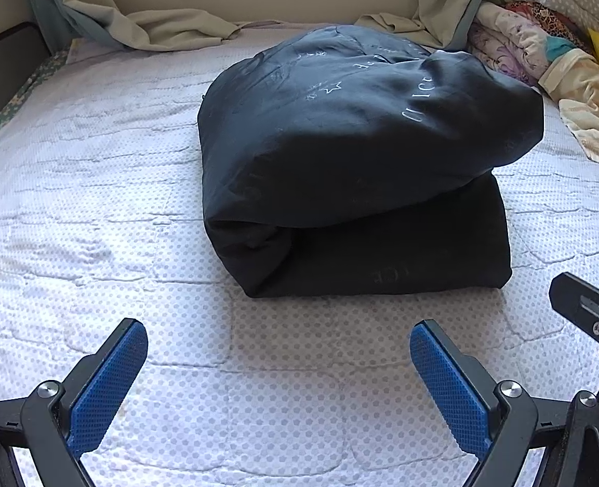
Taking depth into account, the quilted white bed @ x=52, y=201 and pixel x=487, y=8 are 1.098 meters apart.
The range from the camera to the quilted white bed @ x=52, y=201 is 0.329 meters.
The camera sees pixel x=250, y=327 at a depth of 0.236 meters.
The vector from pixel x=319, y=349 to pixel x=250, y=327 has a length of 0.054 meters.
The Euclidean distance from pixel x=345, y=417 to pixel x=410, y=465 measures 0.059 meters.
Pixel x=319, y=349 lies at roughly 0.225 meters from the camera.
